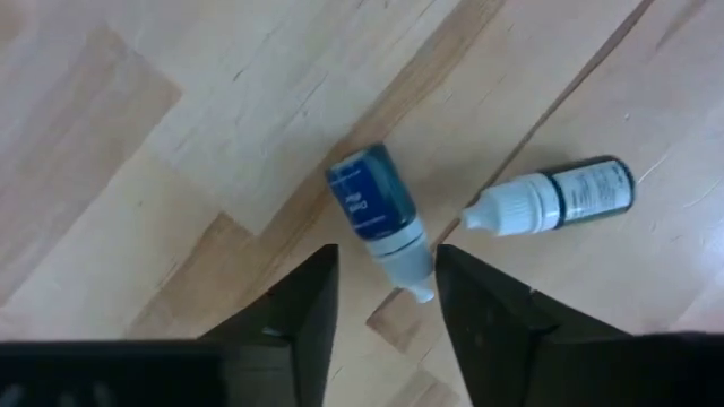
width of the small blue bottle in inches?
0.6 inches.
